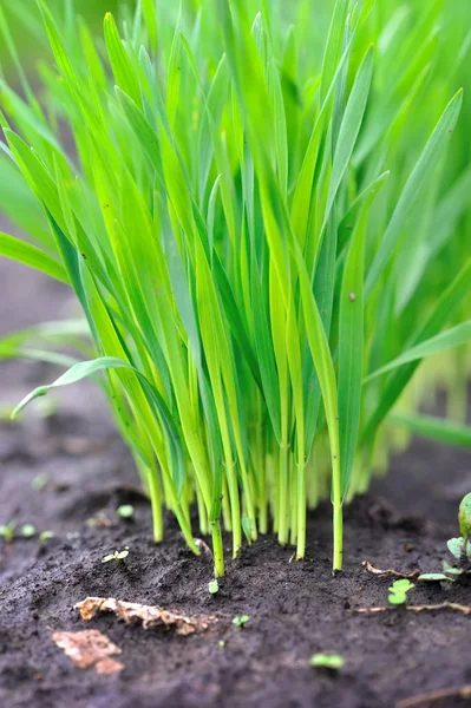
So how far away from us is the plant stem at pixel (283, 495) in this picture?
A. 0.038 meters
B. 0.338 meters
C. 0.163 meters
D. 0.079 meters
B.
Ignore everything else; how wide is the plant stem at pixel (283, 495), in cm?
0.3 centimeters
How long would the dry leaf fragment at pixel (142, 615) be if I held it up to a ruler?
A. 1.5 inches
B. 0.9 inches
A.
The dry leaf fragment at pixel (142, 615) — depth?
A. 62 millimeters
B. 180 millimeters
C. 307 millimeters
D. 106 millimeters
C.
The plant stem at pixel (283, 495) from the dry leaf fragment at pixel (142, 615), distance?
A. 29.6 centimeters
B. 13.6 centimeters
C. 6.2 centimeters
C.
